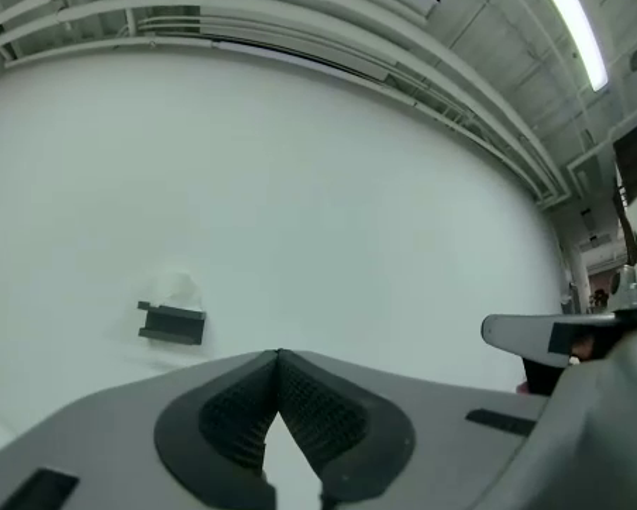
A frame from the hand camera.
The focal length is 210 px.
What is the distance between the camera and pixel (x=371, y=271) (centimeters)? Leave out the unit.
81.1

Quick one: depth of pixel (x=334, y=59) (centimeters)? Leave out the unit.
109.1

Need to know the nearer one: pixel (x=351, y=120) or pixel (x=123, y=278).
pixel (x=123, y=278)

How far away does pixel (x=114, y=103) sit from the point where this was shot (centimeters)? Leave out the unit.
56.2

the depth at pixel (x=245, y=296) (centimeters)? Leave out the unit.
60.4

Between pixel (x=334, y=59) and pixel (x=123, y=278), what's the distance (centimeters)? Leave out the unit.
163.9

Pixel (x=114, y=103) is how far from pixel (x=245, y=296) (centimeters)? Leave out the unit.
109.0

Where along the depth axis is pixel (x=306, y=255), counting from the camera (centimeters)? Leave out the unit.
72.1

